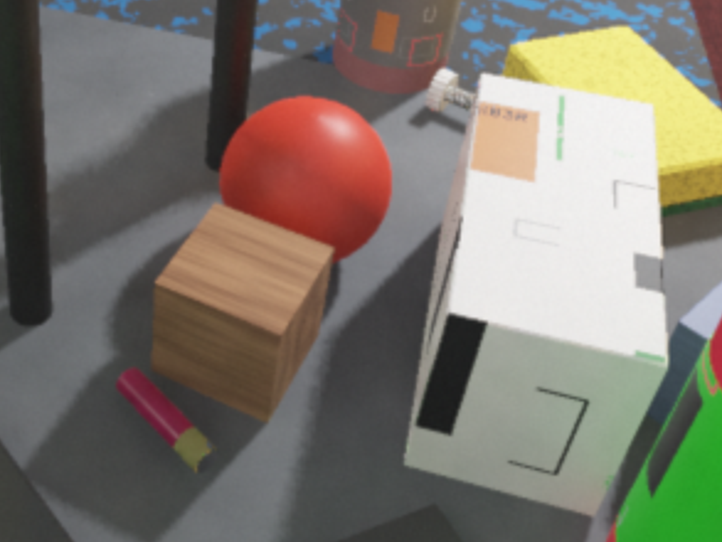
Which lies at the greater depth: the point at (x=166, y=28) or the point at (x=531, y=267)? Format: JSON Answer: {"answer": "point at (x=166, y=28)"}
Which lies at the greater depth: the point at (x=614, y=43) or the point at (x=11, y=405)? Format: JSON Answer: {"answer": "point at (x=614, y=43)"}
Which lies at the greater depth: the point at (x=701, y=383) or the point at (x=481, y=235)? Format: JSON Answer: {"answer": "point at (x=481, y=235)"}
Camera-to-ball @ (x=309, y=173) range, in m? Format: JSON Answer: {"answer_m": 0.416}
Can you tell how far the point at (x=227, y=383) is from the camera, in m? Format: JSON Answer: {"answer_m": 0.402}
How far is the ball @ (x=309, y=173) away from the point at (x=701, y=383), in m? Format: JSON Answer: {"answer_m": 0.151}
